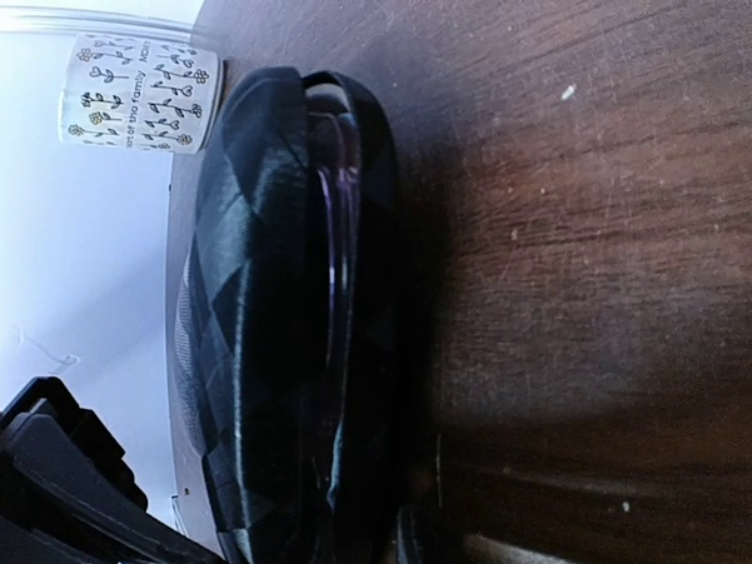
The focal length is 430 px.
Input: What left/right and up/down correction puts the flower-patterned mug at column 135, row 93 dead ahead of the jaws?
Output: Left by 15.6 cm, then up by 11.9 cm
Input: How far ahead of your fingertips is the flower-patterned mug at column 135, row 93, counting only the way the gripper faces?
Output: ~21.7 cm
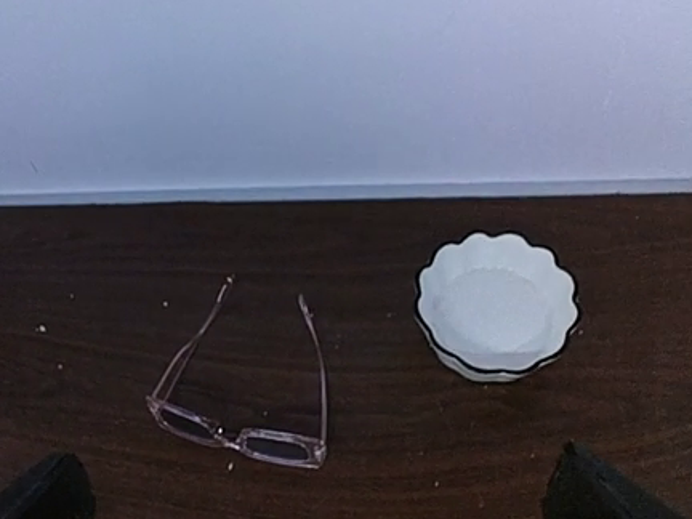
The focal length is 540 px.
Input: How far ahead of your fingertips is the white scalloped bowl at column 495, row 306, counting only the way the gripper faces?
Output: ~31.3 cm
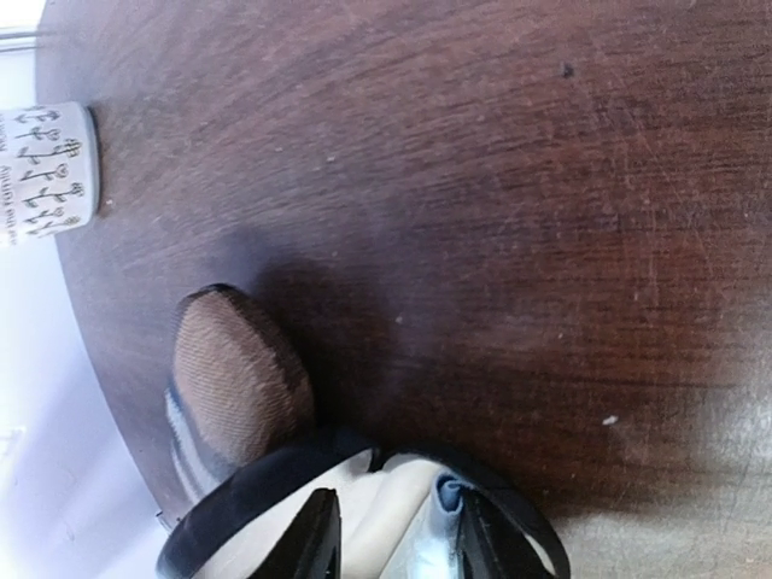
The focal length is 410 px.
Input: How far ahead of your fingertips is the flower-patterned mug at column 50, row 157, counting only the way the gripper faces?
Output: ~12.4 cm
